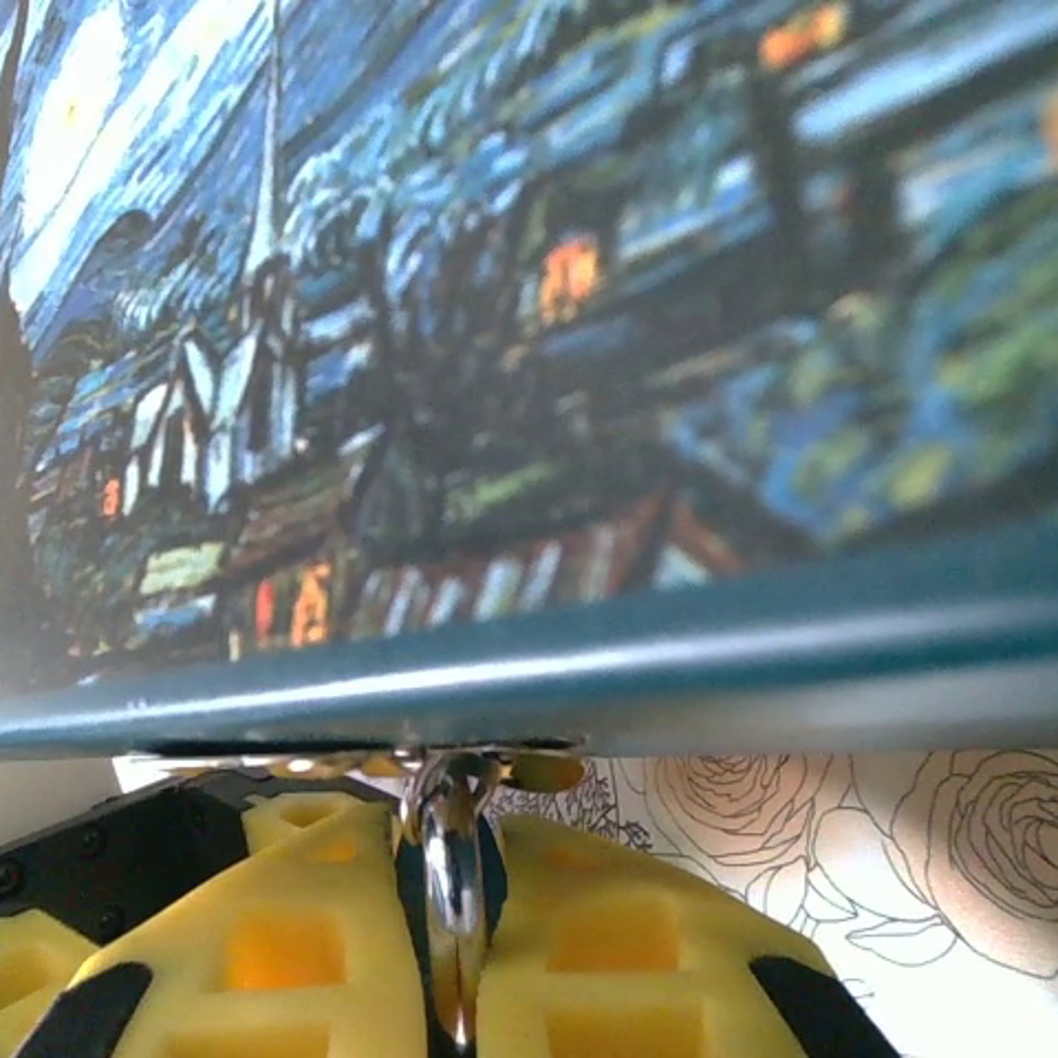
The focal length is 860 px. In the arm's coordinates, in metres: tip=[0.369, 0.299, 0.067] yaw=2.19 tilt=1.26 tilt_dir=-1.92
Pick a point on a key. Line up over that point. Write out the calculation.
Key: at (450, 895)
Spot straight below the gripper: (782, 868)
Offset right in the image ≈ 0.023 m (measured in the arm's xy plane; from this camera angle, the point appears left of the landing spot)
Offset up in the image ≈ -0.005 m
Image right, in the arm's axes = (cos(yaw), sin(yaw)) = (cos(2.19), sin(2.19)) = (-0.580, 0.814)
Image up, in the arm's axes = (-sin(yaw), cos(yaw)) = (-0.814, -0.580)
Move = offset right * image right + offset up * image up = 0.023 * (-0.580, 0.814) + (-0.005) * (-0.814, -0.580) = (-0.009, 0.022) m
Goal = tip + move = (0.369, 0.299) + (-0.009, 0.022) = (0.360, 0.321) m
Distance to move = sqrt((-0.009)^2 + 0.022^2) = 0.024 m
Lined up before moving (within 0.02 m)? 0.024 >= 0.02, so no
